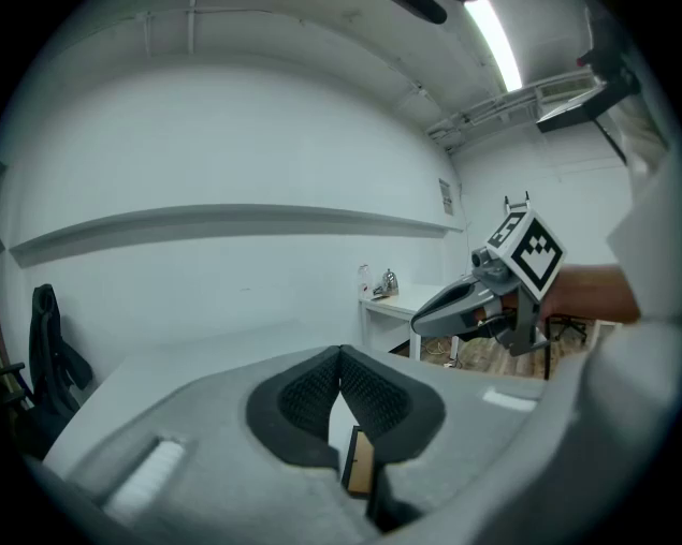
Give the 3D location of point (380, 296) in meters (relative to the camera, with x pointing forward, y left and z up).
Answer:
(1.394, -0.349, -0.213)

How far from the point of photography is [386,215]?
4.395ft

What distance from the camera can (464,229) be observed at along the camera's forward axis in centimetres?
246.4

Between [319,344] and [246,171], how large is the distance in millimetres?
1029

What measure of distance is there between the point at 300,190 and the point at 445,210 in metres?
2.087

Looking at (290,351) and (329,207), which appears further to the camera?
(329,207)

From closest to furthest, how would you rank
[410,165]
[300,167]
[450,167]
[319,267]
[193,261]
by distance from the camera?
[193,261] → [300,167] → [319,267] → [410,165] → [450,167]

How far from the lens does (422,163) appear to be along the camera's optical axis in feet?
5.756

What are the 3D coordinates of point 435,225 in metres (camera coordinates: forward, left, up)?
(1.906, -1.237, 0.610)

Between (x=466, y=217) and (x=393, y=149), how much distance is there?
199.9cm

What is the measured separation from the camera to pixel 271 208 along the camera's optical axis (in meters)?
0.927

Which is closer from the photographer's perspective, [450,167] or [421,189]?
[421,189]

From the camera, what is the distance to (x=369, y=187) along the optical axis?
1.251 meters

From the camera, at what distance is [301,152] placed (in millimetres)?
942

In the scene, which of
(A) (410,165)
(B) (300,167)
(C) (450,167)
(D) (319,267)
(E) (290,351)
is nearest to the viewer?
(E) (290,351)

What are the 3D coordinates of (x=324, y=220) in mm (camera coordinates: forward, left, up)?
(1207, 124, 401)

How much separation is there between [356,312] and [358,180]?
109.8 centimetres

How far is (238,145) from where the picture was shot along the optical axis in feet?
2.402

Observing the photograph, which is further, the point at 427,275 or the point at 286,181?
the point at 427,275

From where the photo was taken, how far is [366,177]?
1.238 m

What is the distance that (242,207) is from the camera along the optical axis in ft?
2.717

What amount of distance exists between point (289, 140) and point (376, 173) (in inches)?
30.79

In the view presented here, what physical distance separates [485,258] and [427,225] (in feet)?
6.715
